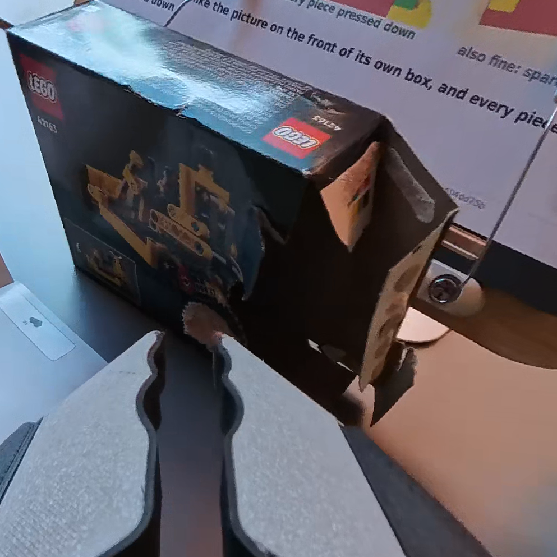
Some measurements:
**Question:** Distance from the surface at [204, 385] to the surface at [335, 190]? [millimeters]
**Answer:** 119 mm

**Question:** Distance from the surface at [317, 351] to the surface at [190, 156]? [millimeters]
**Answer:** 107 mm

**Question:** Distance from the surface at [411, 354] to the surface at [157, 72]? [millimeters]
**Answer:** 146 mm

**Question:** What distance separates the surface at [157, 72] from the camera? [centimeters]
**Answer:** 17.0 cm

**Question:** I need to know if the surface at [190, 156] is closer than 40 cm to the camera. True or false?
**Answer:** true

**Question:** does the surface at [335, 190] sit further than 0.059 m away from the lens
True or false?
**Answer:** true

